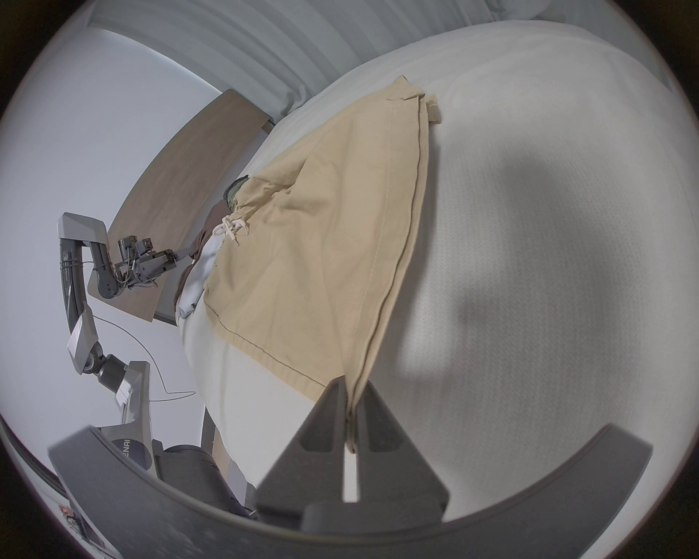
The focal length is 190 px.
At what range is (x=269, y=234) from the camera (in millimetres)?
234

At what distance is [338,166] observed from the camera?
148mm

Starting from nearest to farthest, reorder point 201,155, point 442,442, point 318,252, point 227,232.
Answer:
point 442,442
point 318,252
point 227,232
point 201,155

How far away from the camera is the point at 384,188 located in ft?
0.362

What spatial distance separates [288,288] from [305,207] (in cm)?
8.8

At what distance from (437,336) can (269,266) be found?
0.172 metres

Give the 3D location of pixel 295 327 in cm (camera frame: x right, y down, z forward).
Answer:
(-4.1, 3.6, 14.2)

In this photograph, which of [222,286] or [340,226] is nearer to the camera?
[340,226]

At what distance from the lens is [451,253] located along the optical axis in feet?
0.318

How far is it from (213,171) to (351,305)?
1.258 meters

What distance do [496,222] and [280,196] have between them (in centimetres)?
28.1

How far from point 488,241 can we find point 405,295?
55 mm

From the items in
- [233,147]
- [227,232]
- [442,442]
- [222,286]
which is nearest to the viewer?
[442,442]

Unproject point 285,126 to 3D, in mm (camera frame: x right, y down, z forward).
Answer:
(-311, -766, 751)

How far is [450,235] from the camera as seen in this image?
0.328 ft

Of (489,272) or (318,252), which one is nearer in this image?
(489,272)

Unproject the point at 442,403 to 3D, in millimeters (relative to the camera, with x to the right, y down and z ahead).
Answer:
(44, 57, 73)

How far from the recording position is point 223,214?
48.0 cm

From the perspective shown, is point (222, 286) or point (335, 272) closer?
point (335, 272)

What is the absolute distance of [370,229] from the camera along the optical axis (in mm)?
114

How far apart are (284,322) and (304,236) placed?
0.082m

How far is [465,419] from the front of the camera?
64mm

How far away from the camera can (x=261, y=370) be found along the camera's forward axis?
0.510 ft
